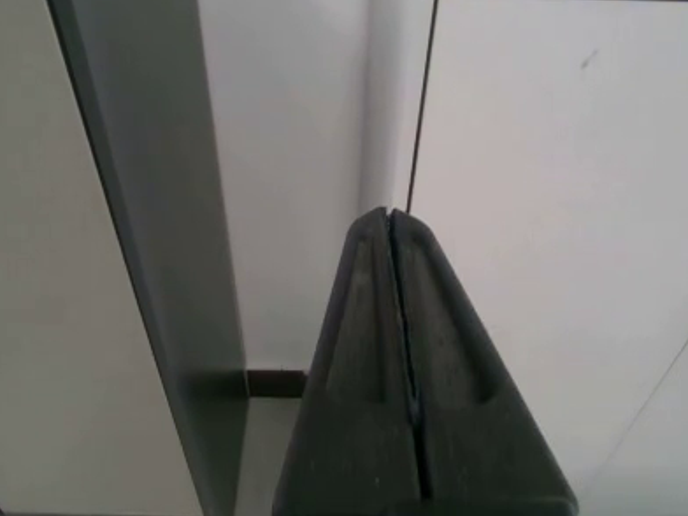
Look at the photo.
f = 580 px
<question>Tell me how far into the scene point (645, 136) sits, measured from the camera. (Unit: mm) Reply in plain English.</question>
<answer>The camera is separated from point (645, 136) by 336 millimeters.</answer>
<question>Tell me how far into the scene point (118, 515) sits, measured from the camera. (Unit: mm) Reply in plain English.</question>
<answer>The camera is separated from point (118, 515) by 625 millimeters.</answer>
<question>Tell me how far into the scene point (202, 416) sits, measured from the camera. (Unit: mm) Reply in plain English.</question>
<answer>The camera is separated from point (202, 416) by 582 millimeters.</answer>
<question>Tell me how far into the scene point (453, 153) sits, measured from the camera. (Unit: mm) Reply in plain English.</question>
<answer>The camera is separated from point (453, 153) by 343 millimeters.</answer>
<question>Tell me how far into the scene point (167, 446) sits, measured from the camera. (Unit: mm) Reply in plain English.</question>
<answer>The camera is separated from point (167, 446) by 533 millimeters.</answer>
<question>Tell me how far into the scene point (62, 125) sits, measured from the camera. (Unit: mm) Reply in plain English.</question>
<answer>The camera is separated from point (62, 125) by 320 millimeters.</answer>
<question>Please give distance of point (202, 416) from point (62, 125). (Unit: mm) Reply in plain English.</question>
<answer>Straight-line distance, point (202, 416) to point (62, 125): 352 millimeters.</answer>
<question>If I'm looking through this camera, how far away is point (557, 171) in mm? Reply in plain English.</question>
<answer>The z-distance from the camera to point (557, 171) is 350 millimeters.</answer>
